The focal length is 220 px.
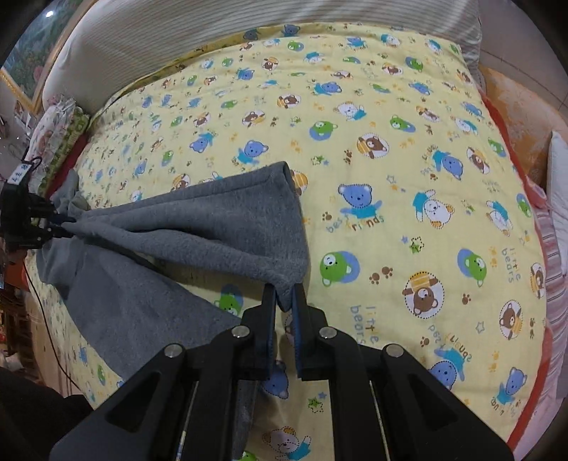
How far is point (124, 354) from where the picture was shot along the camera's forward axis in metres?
0.148

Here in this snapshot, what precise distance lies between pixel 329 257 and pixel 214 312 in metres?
0.097

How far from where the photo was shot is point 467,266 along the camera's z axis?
0.117 meters

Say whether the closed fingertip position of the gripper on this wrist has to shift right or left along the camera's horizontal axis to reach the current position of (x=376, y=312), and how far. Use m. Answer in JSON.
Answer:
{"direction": "right", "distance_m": 0.061}

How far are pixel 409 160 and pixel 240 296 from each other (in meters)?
0.186

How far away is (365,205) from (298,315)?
0.104 m

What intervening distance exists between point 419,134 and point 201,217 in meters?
0.223

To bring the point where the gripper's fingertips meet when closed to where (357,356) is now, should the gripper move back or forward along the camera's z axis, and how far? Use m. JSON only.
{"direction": "back", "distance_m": 0.065}

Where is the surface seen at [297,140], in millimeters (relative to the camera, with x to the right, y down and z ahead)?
(14, -94, 202)

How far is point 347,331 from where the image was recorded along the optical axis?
0.128m

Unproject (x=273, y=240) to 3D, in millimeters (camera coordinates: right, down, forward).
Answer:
(-7, 5, 155)

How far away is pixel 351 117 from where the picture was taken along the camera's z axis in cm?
19.8

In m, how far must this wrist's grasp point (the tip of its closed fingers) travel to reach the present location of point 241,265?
0.035

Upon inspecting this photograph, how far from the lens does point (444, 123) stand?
0.549 ft

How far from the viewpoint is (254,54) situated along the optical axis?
28.6cm

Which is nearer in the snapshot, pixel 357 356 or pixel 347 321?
pixel 357 356

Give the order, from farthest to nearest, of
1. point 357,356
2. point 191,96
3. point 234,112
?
1. point 191,96
2. point 234,112
3. point 357,356

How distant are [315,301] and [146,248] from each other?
0.154 m

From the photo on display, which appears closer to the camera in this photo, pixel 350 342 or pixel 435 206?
pixel 350 342

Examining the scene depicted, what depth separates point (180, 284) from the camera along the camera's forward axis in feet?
0.580

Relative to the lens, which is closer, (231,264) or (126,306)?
(231,264)

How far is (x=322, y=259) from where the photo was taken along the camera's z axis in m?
0.152

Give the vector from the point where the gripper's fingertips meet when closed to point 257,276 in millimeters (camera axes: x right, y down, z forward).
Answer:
(-17, -9, 5)

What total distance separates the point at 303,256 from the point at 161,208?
143mm

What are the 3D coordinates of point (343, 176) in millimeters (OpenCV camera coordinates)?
(50, -48, 173)

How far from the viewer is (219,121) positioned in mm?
253

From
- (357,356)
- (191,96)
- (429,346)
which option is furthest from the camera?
(191,96)
